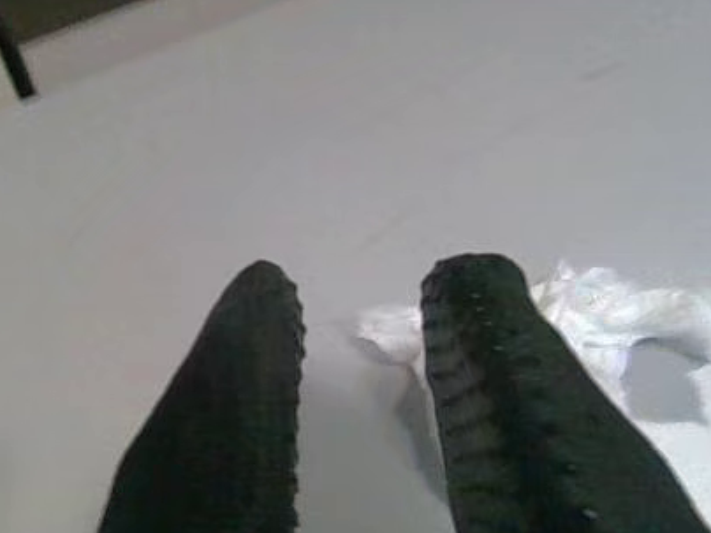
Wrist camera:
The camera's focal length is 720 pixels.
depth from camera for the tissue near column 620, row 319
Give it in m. 0.225
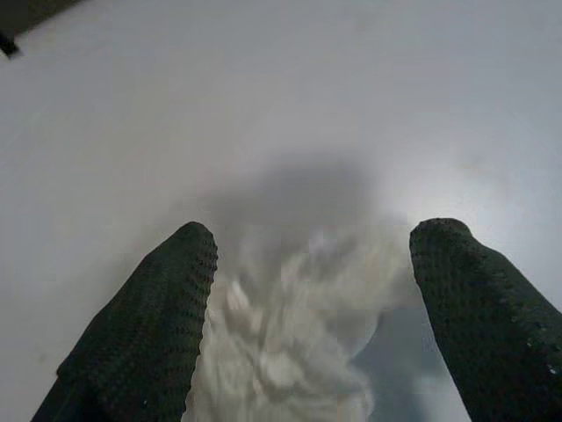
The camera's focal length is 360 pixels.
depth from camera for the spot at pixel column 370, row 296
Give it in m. 0.118
